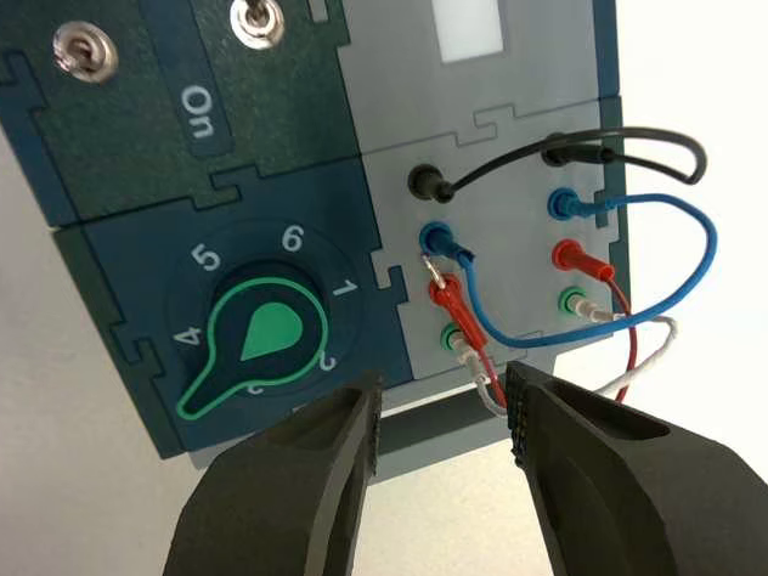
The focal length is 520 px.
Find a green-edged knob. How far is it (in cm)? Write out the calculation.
Location: (267, 336)
Edge pixels: (224, 290), (263, 392)
Apparent size = √((263 − 224)² + (392 − 290)²) = 109 px
True size ≈ 4.1 cm
Depth = focal length × true size / apparent size = 520 × 4.1 / 109 = 19.6 cm
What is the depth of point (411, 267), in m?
0.214
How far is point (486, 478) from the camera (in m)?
0.368
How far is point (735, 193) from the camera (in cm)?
32.5
